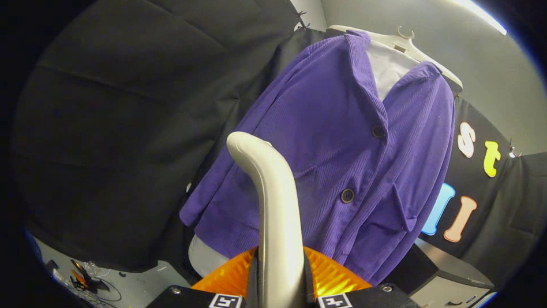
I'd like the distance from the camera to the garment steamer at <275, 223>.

The garment steamer at <275, 223> sits about 4.6 in away.

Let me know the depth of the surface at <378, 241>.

Looks like 9.0 in.

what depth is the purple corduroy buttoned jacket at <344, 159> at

The purple corduroy buttoned jacket at <344, 159> sits about 10.8 in away.

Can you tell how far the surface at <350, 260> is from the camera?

It's 9.3 in away.

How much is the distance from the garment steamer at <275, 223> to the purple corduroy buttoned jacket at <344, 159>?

Roughly 7.7 in.

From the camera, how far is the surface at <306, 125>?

12.0 in.

